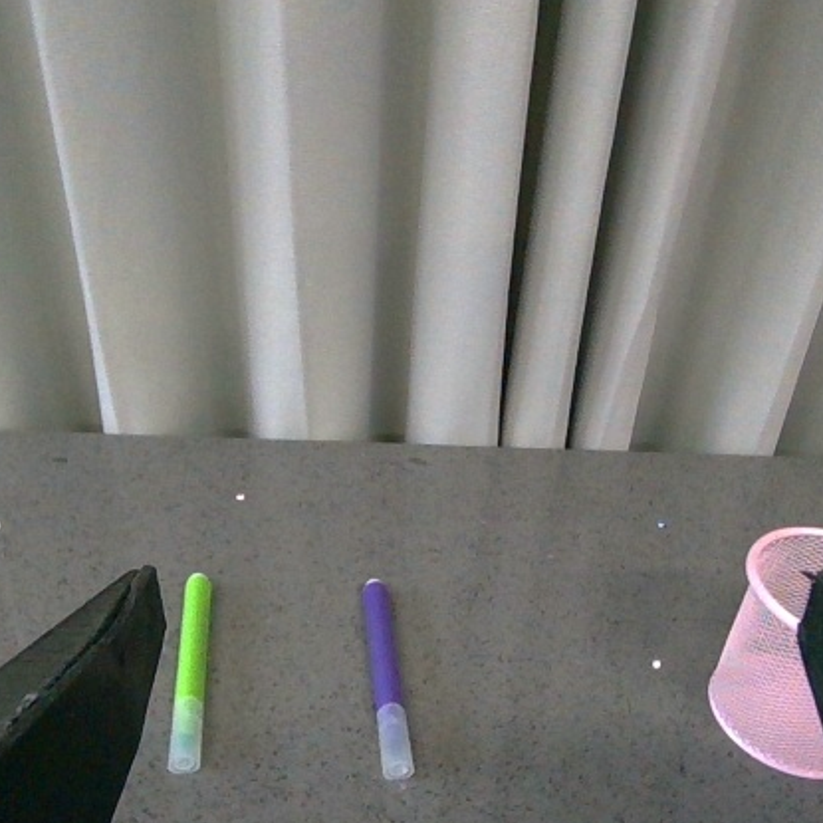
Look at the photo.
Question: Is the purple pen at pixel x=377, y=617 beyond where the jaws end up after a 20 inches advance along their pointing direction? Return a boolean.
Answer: false

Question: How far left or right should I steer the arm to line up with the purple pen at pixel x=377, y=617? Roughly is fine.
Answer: Just about 1 inch left.

